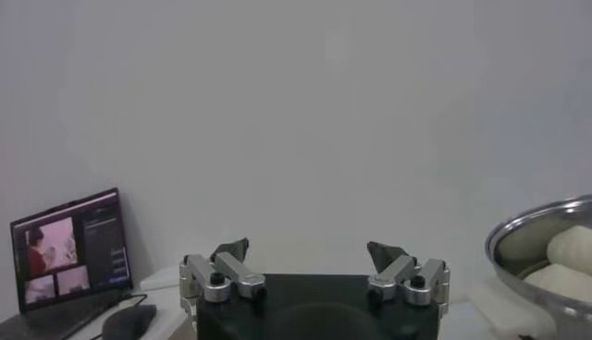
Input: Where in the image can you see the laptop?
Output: (x=70, y=249)
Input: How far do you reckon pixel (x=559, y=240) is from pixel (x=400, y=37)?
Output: Around 0.440 m.
